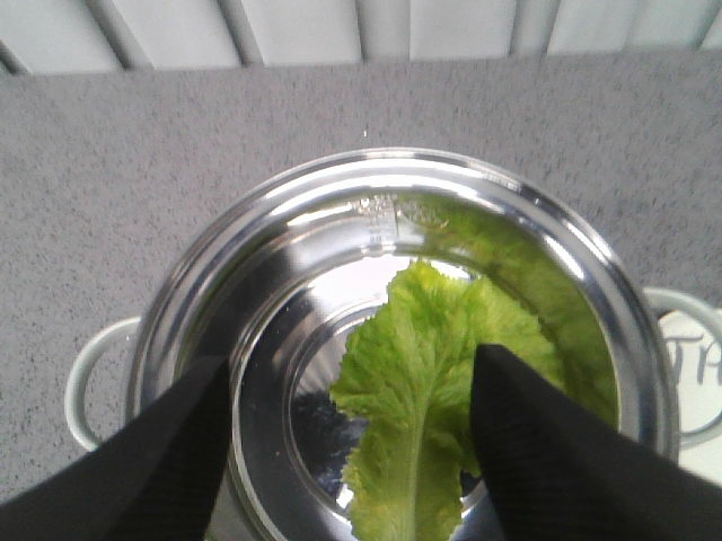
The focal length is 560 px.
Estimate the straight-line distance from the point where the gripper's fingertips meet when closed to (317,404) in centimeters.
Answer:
22.7

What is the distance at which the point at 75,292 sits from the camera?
0.448m

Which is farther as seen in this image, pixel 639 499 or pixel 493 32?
pixel 493 32

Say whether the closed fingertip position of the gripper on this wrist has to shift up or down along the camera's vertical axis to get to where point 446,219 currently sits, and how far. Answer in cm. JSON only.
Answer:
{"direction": "up", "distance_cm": 4.5}

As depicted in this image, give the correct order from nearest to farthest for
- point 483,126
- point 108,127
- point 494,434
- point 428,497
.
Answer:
1. point 494,434
2. point 428,497
3. point 483,126
4. point 108,127

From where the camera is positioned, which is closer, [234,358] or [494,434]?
[494,434]

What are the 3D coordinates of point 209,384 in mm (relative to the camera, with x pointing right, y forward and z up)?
(-25, 101, -25)

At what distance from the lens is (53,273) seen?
0.460 meters

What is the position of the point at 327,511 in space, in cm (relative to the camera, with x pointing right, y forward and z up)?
(-1.1, 29.1, -13.8)

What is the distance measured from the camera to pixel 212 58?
0.536 meters

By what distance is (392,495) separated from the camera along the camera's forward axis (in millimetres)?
276

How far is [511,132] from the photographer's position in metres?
0.463

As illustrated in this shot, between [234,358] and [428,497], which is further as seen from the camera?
[234,358]

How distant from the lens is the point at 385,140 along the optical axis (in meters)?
0.475

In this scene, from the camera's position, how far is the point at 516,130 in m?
0.463

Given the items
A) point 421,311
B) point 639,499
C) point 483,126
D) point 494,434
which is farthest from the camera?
point 483,126

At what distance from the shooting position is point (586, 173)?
0.434 m

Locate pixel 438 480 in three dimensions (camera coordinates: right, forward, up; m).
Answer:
(0.045, 0.282, -0.118)

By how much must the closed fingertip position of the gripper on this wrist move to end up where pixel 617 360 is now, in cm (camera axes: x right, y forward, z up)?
(11.7, 12.4, -2.0)

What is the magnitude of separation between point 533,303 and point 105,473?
27.0cm

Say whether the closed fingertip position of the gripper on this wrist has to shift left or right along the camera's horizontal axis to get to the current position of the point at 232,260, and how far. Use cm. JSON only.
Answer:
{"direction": "left", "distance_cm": 6.1}

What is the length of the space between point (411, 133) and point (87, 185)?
0.289 metres

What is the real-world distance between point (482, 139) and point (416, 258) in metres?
0.167

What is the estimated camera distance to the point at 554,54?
1.628 ft

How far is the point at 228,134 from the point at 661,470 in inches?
18.61

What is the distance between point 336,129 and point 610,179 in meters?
0.225

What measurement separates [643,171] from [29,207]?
51.1 cm
